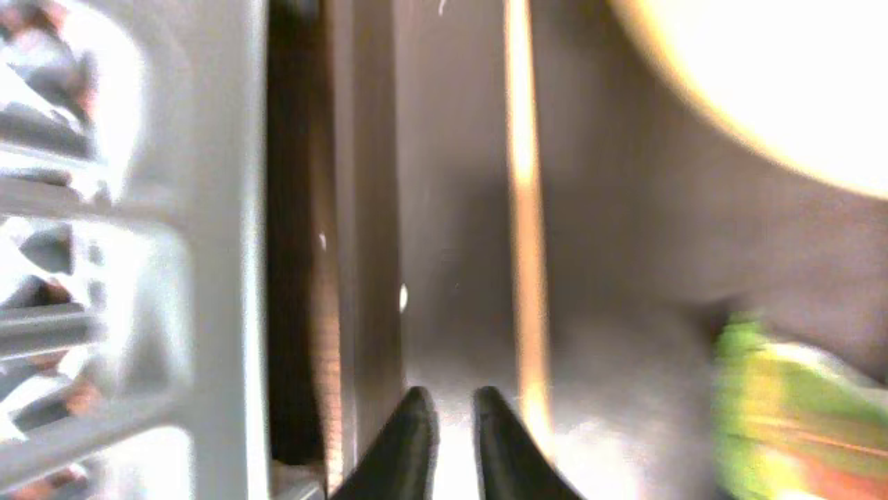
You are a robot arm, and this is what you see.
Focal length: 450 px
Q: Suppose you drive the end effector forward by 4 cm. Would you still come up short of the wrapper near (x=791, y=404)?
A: no
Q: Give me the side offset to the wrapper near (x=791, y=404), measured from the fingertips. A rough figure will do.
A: The lateral move that lines the hand up with the wrapper near (x=791, y=404) is 4 in to the right.
